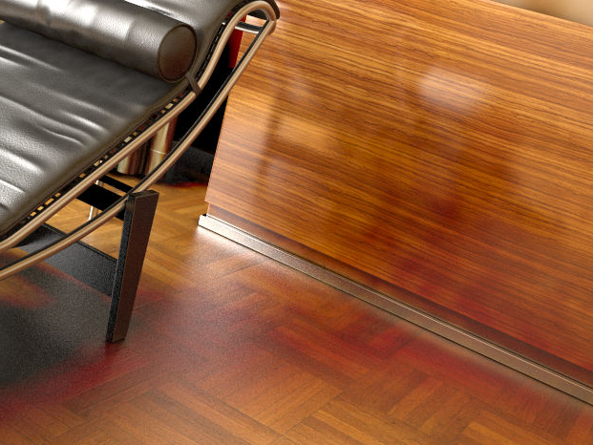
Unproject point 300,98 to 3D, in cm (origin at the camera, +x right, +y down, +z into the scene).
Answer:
(1, -36, 242)

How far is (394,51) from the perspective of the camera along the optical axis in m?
2.24

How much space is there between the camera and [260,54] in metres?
2.46

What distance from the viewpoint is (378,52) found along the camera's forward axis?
2.27 meters

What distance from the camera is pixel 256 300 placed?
226 cm

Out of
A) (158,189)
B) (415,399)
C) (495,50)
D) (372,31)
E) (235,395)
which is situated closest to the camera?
(235,395)

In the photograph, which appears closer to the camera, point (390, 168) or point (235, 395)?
point (235, 395)

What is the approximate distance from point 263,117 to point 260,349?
30.7 inches

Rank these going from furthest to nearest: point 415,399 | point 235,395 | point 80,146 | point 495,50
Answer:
point 495,50, point 415,399, point 235,395, point 80,146

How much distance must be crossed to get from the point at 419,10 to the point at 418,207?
529 mm

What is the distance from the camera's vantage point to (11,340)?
178 cm

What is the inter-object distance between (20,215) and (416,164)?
1.10 meters

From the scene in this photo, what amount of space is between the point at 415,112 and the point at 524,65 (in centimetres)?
32

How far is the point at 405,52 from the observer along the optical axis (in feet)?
7.32

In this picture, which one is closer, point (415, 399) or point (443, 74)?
point (415, 399)

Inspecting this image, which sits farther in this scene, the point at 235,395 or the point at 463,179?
the point at 463,179

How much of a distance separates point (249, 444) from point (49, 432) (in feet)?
1.19

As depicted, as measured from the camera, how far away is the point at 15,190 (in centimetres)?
157

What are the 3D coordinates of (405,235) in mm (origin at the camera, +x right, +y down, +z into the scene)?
(298, 34, 2315)

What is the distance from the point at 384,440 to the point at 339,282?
0.75m

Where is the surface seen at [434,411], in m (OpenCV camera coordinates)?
(0.31, 0.42, 1.92)

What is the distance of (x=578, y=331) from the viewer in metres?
2.12

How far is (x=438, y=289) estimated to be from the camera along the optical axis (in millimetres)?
2289
